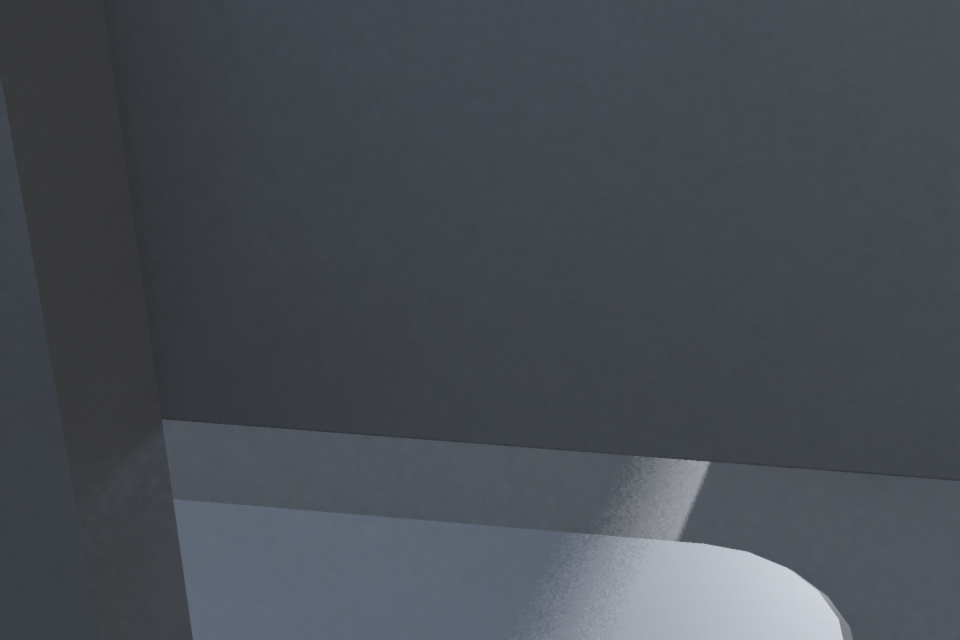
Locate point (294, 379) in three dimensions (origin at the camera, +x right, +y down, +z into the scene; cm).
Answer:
(-2.0, 0.7, 21.0)

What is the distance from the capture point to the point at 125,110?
19.5 centimetres

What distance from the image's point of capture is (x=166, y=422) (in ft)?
1.227

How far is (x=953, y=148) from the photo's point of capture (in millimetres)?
182

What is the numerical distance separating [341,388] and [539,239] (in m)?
0.030

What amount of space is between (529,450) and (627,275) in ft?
0.558

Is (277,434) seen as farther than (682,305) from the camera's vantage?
Yes

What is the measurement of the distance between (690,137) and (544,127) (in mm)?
14

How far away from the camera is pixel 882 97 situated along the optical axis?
18.0 centimetres

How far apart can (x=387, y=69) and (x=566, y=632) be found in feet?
0.458

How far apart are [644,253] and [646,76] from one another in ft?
0.064

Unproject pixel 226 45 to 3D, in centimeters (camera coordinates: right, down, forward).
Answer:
(-2.5, -2.7, 18.9)

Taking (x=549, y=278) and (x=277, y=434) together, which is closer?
(x=549, y=278)

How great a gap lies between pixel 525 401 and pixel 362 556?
12.2 centimetres

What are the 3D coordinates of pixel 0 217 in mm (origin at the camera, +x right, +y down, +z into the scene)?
(-43, -9, 173)

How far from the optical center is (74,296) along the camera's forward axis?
0.185 m

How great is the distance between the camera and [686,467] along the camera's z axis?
0.357 meters

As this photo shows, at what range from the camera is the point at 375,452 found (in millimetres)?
364

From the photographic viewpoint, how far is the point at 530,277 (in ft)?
0.648

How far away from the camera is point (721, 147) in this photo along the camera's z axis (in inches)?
7.32

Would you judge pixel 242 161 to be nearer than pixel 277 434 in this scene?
Yes
